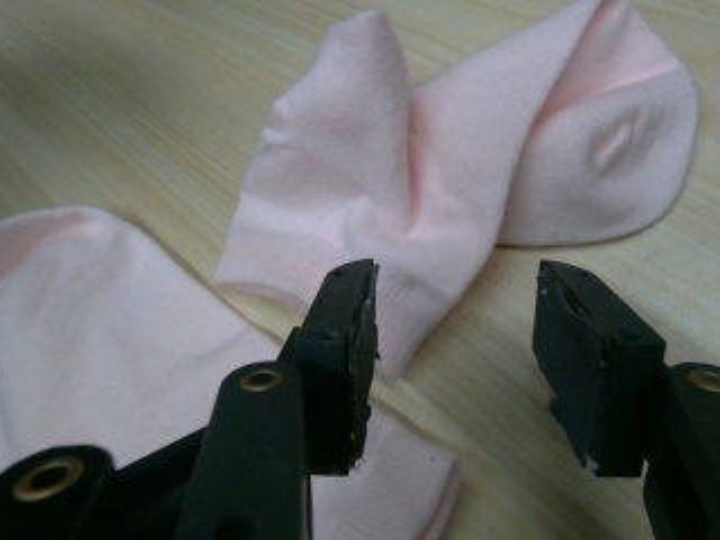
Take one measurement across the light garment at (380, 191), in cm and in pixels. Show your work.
Actual size ~ 14.1 cm
Edge pixels: (225, 284), (652, 30)
Apparent size = sqrt((652 - 225)**2 + (284 - 30)**2) = 497 px
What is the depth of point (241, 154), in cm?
16.2
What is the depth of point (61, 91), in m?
0.196
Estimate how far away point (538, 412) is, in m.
0.113
